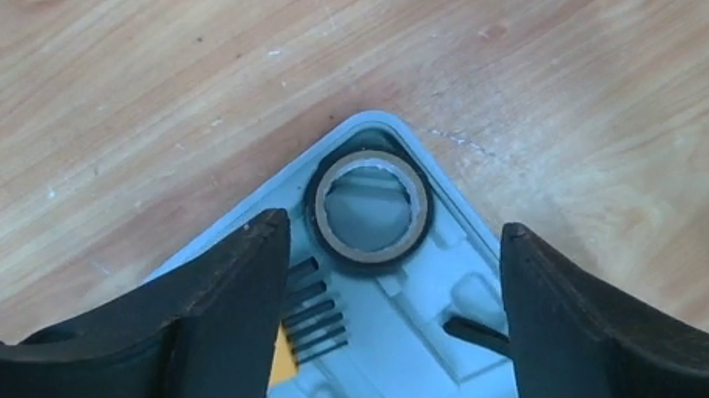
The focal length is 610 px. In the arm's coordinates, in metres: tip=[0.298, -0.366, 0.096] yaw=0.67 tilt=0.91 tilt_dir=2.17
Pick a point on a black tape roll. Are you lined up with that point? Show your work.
Black tape roll: pixel (370, 207)
Where the gripper would land, going straight down: (377, 215)
Offset right in the image: about -0.002 m
Offset up in the image: about 0.002 m
Image right, in the arm's axes = (cos(yaw), sin(yaw)) = (cos(0.67), sin(0.67)) = (0.784, 0.621)
Image up, in the arm's axes = (-sin(yaw), cos(yaw)) = (-0.621, 0.784)
Move = offset right * image right + offset up * image up = -0.002 * (0.784, 0.621) + 0.002 * (-0.621, 0.784) = (-0.003, 0.000) m
New position = tip + move = (0.298, -0.366) + (-0.003, 0.000) = (0.295, -0.366) m
Distance to move = sqrt((-0.003)^2 + 0.000^2) = 0.003 m
Lined up (within 0.02 m)? 0.003 < 0.02, so yes
